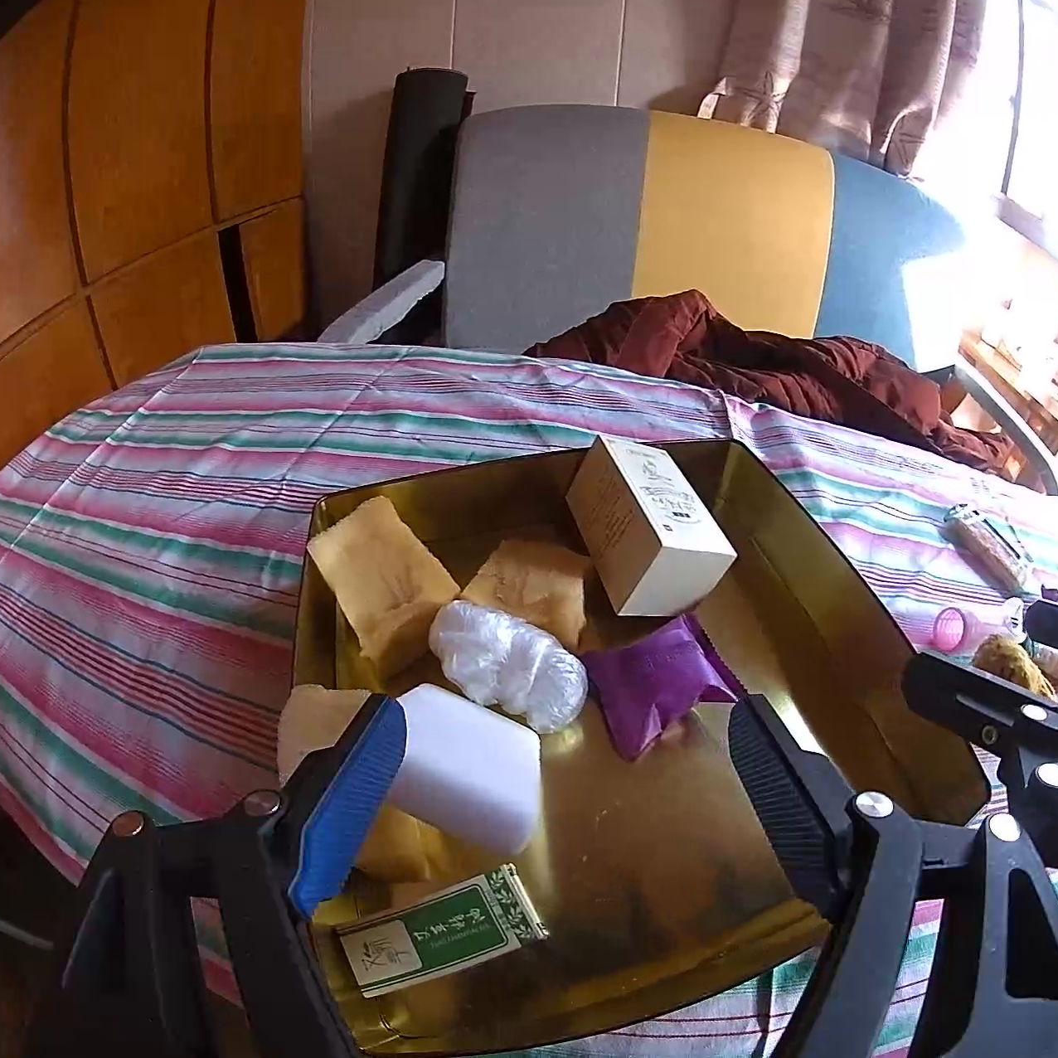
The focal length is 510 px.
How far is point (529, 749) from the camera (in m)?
0.18
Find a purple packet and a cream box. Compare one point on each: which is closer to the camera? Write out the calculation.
Purple packet: pixel (653, 684), depth ≈ 22.1 cm
Cream box: pixel (642, 527), depth ≈ 24.9 cm
Comparison: 22.1 < 24.9
Closer: purple packet
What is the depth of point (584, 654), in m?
0.24
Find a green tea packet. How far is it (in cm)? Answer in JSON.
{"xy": [443, 933], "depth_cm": 13.7}
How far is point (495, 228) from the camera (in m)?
0.85
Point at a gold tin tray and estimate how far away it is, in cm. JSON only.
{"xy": [825, 577], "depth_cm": 26.6}
